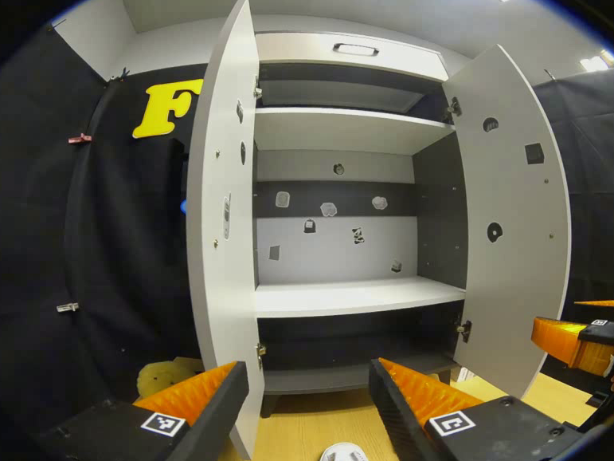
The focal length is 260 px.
the spot at (428,354) camera depth (cm): 50
range to the white shoe cabinet seen at (347,297) (cm): 51
